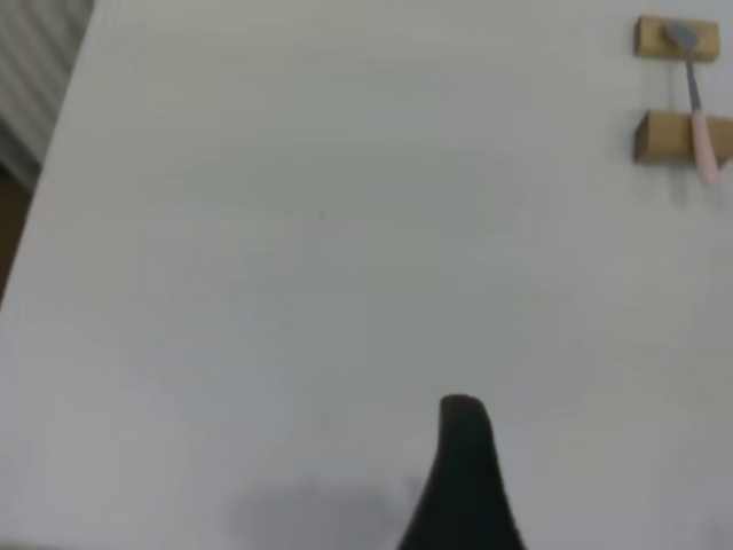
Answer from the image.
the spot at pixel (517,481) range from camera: 457 millimetres
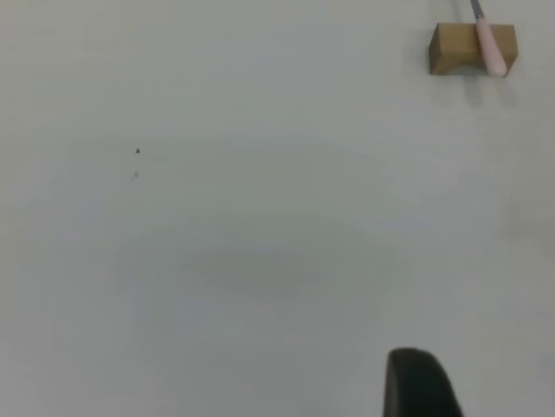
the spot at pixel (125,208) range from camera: 518 millimetres
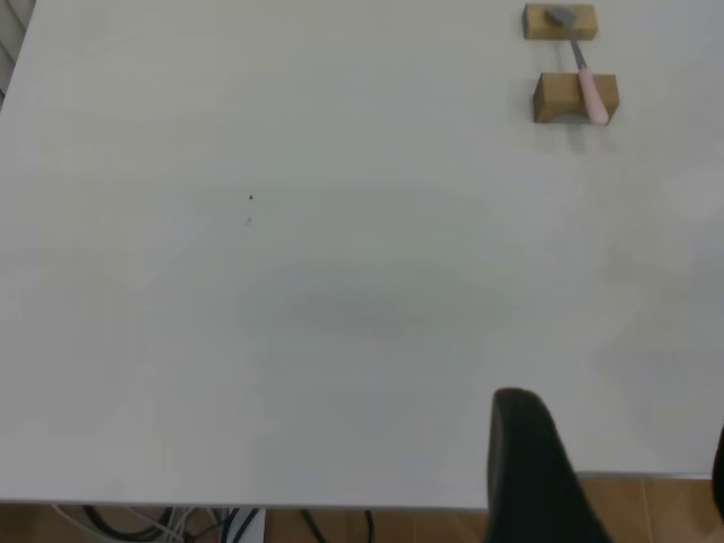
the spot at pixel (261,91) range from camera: 584 millimetres
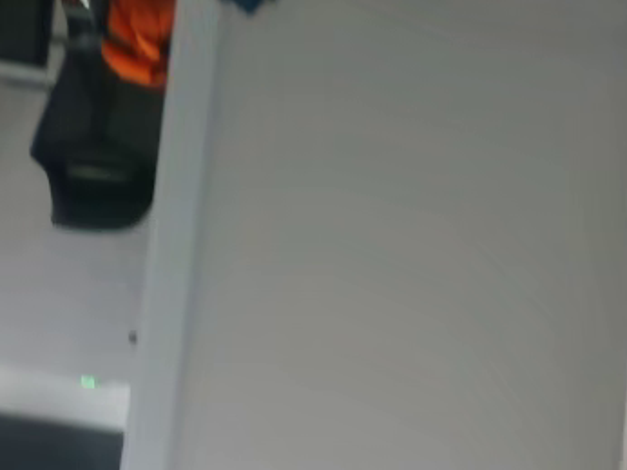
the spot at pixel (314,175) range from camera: 1514 millimetres
